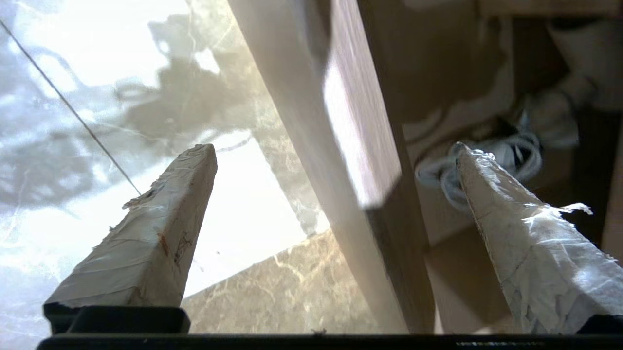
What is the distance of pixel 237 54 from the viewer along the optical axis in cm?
42.7

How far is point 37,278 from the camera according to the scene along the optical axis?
468mm

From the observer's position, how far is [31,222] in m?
0.441

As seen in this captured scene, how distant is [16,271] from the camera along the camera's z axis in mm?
459

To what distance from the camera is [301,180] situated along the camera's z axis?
0.536 metres

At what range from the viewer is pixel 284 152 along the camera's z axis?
1.667 feet
